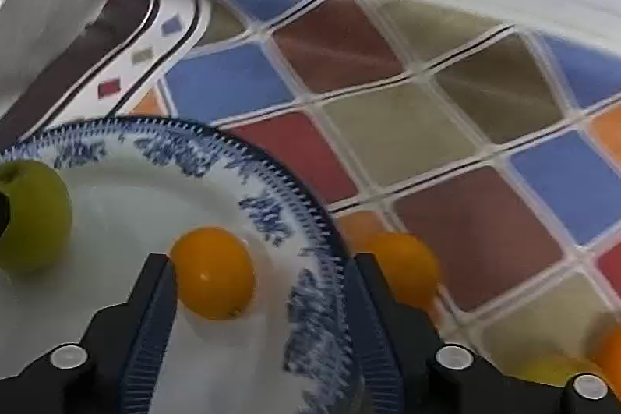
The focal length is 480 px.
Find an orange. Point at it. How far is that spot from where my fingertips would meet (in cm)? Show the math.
Where the fingertips would meet: pixel (263, 269), depth ≈ 12.9 cm
Orange: pixel (214, 272), depth ≈ 17.2 cm
Ahead = object depth − fingertip depth = 17.2 − 12.9 = 4.3 cm
Right of the fingertips ≈ -1.8 cm
Down from the fingertips ≈ 1.4 cm
Straight-line distance = √(ahead² + right² + down²) = √(4.3² + (-1.8)² + 1.4²) = 4.9 cm
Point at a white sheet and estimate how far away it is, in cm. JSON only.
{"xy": [20, 61], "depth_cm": 29.3}
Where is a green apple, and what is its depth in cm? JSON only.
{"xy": [31, 224], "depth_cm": 17.7}
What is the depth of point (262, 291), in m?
0.19
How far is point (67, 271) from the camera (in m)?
0.20
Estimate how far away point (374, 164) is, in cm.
24.4
